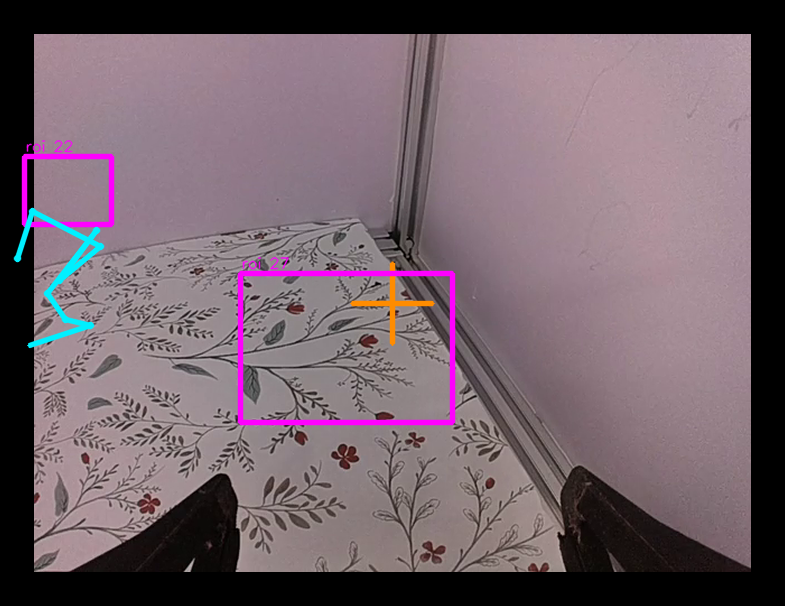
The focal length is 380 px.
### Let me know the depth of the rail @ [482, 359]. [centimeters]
~32.4 cm.

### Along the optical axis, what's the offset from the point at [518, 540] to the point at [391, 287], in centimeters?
~18.2 cm.

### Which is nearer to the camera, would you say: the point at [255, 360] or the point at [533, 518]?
The point at [533, 518].

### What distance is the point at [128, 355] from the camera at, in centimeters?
~25.8 cm.

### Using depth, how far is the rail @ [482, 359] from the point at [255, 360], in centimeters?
~18.9 cm.

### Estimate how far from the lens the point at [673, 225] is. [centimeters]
~17.2 cm.

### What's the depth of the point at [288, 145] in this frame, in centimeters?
~39.6 cm.

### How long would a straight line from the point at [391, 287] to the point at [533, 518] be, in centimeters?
~23.8 cm.

